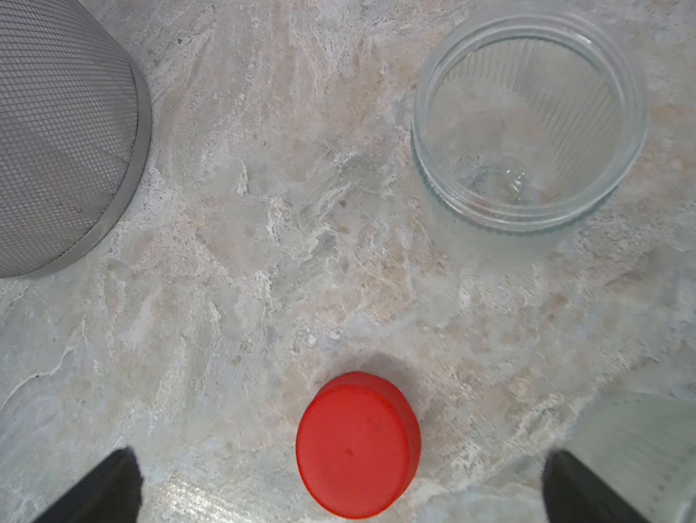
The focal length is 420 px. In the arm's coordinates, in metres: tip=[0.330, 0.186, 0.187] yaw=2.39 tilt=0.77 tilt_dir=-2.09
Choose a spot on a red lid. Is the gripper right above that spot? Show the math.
Red lid: pixel (358, 428)
Where the gripper would land: (409, 404)
Gap right in the image ≈ -0.027 m
Gap up in the image ≈ -0.011 m
Image right, in the arm's axes = (cos(yaw), sin(yaw)) = (cos(2.39), sin(2.39)) = (-0.731, 0.683)
Image up, in the arm's axes = (-sin(yaw), cos(yaw)) = (-0.683, -0.731)
Move = gap right * image right + gap up * image up = -0.027 * (-0.731, 0.683) + (-0.011) * (-0.683, -0.731) = (0.027, -0.010) m
Goal = tip + move = (0.330, 0.186) + (0.027, -0.010) = (0.357, 0.176) m
Distance to move = sqrt(0.027^2 + (-0.010)^2) = 0.029 m
Lined up (within 0.02 m)? 0.029 >= 0.02, so no
